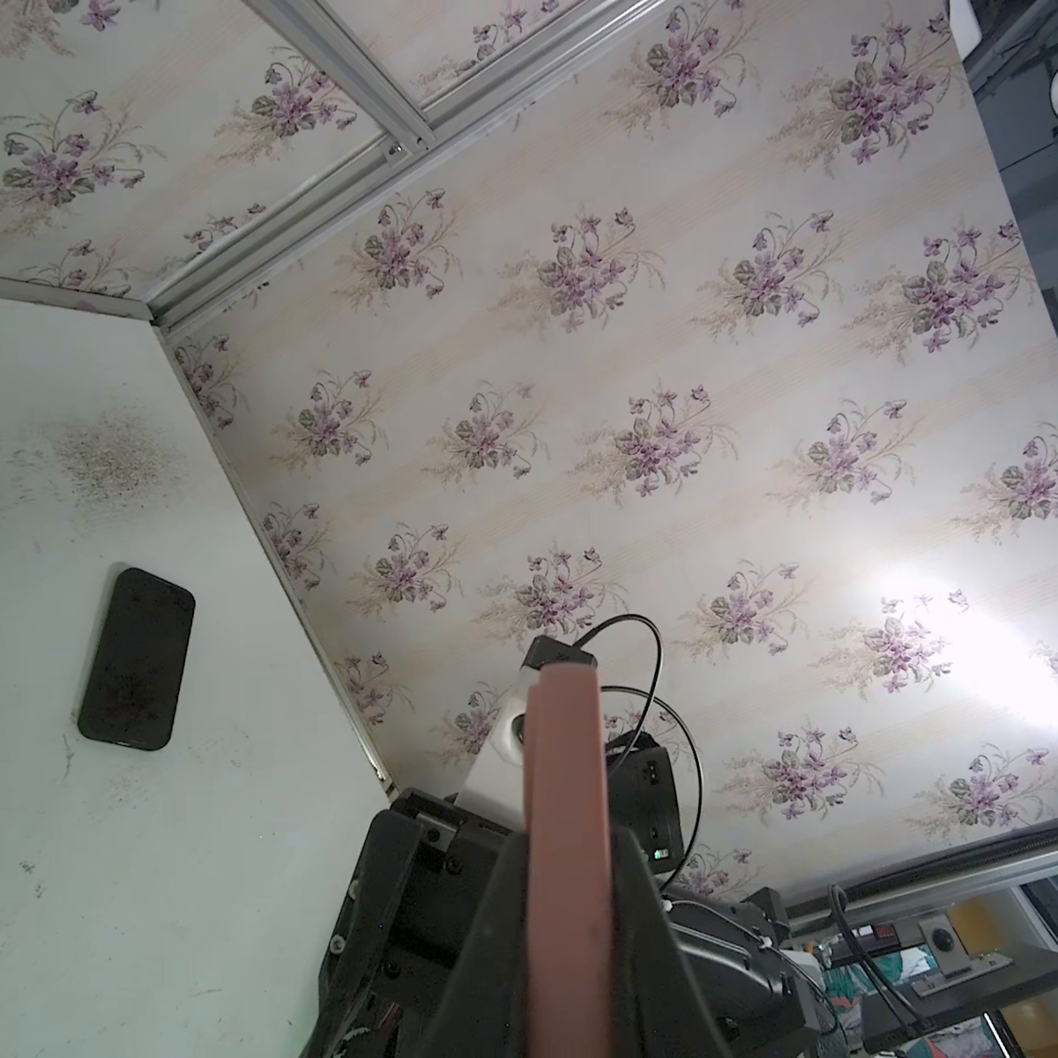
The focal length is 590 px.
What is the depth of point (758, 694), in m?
0.783
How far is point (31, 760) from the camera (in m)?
0.438
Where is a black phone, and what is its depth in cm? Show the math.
Location: (127, 714)
Edge pixels: (119, 744), (163, 580)
Span in pixels = sqrt((163 - 119)^2 + (744 - 580)^2) = 170 px
Actual span ≈ 14.7 cm
Depth = focal length * actual span / span in pixels = 590 * 14.7 / 170 = 51.0 cm
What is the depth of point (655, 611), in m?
0.786
